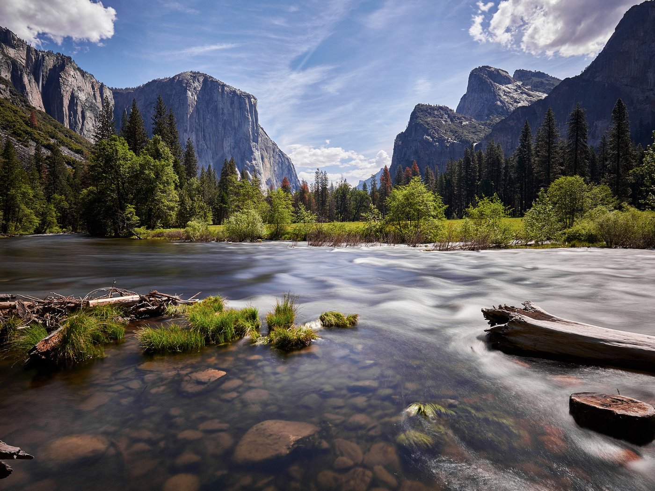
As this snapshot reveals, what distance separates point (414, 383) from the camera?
4676mm

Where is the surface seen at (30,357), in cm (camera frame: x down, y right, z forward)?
(186, -495, 495)

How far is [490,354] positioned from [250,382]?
447 centimetres

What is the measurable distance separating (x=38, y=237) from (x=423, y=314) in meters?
62.6

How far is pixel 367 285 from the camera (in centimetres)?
1273

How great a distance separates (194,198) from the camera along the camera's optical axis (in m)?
65.1

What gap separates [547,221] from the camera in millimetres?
29672

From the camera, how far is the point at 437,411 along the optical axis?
389cm

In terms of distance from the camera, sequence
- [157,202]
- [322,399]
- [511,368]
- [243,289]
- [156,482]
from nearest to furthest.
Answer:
[156,482] → [322,399] → [511,368] → [243,289] → [157,202]

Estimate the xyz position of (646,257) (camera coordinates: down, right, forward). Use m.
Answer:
(0.77, 19.90, 18.53)

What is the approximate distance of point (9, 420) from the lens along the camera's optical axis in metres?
3.64

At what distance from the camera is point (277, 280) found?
14.1 m

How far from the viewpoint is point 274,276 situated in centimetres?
1527

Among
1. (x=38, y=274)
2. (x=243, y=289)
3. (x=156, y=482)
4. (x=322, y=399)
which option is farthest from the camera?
(x=38, y=274)

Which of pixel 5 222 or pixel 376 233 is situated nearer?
pixel 376 233

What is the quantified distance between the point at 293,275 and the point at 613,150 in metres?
78.6

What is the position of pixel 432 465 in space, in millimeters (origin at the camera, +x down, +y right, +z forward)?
(2255, 1074, 3035)

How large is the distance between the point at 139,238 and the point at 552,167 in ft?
272

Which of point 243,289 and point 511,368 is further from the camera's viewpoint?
point 243,289

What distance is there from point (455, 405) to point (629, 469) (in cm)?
165

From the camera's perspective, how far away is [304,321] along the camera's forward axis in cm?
763

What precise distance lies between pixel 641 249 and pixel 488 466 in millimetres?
30531

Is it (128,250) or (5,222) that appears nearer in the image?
(128,250)
